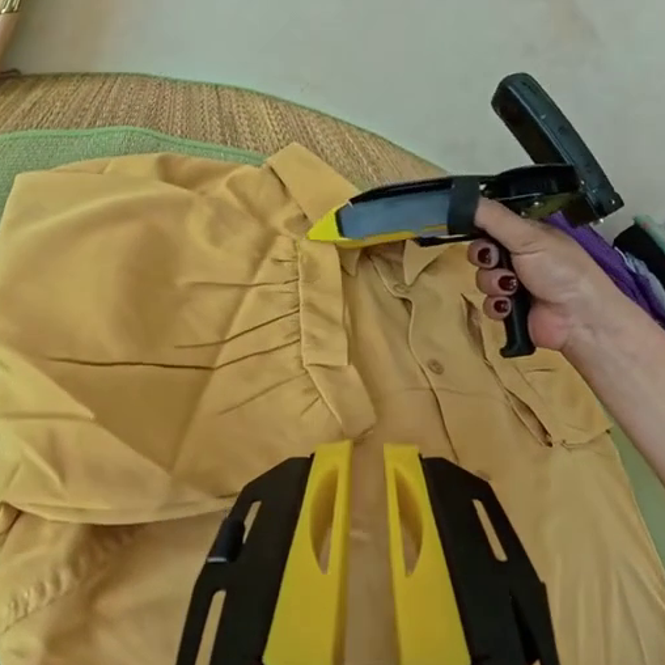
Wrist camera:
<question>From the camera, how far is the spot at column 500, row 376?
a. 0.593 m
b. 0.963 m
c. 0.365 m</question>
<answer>c.</answer>
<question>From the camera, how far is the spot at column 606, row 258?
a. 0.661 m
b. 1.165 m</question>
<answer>a.</answer>
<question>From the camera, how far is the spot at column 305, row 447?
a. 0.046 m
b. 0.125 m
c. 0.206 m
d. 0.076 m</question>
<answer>c.</answer>
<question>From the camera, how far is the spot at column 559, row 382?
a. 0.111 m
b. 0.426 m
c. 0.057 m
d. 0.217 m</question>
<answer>b.</answer>
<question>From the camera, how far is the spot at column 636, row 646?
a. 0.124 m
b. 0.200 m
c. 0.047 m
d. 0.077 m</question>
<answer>b.</answer>
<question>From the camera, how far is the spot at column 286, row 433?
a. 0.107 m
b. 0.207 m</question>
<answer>b.</answer>
